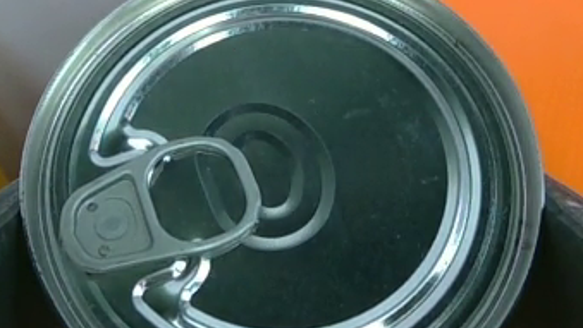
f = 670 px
The distance from the fingertips to the silver-topped can located at (279, 188) is 1.7 inches.
